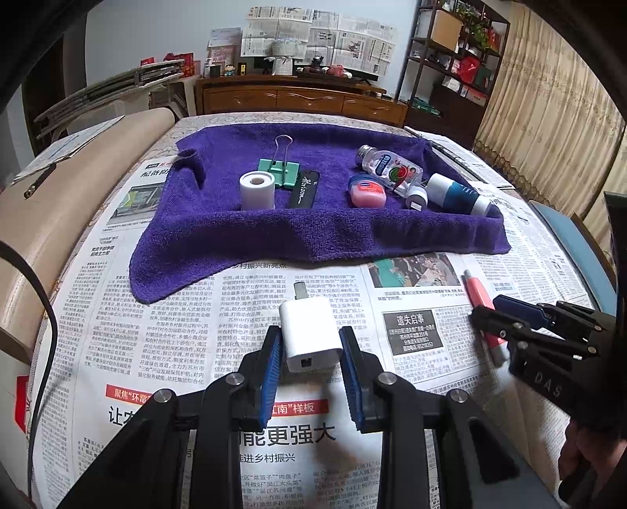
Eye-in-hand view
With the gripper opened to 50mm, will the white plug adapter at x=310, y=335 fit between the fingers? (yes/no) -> Yes.
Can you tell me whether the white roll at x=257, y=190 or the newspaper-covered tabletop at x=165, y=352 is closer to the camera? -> newspaper-covered tabletop
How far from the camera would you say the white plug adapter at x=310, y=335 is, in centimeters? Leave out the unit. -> 10.4
